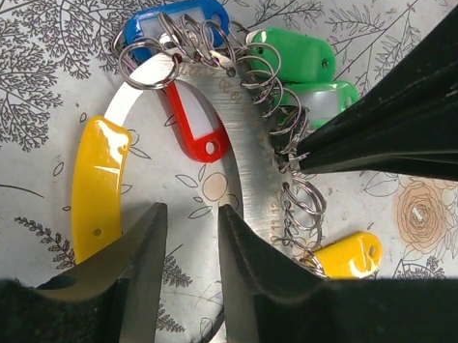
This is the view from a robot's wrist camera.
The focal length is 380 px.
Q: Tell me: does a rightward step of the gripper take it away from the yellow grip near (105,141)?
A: yes
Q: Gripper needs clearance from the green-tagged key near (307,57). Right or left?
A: left
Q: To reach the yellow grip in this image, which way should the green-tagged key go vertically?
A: down
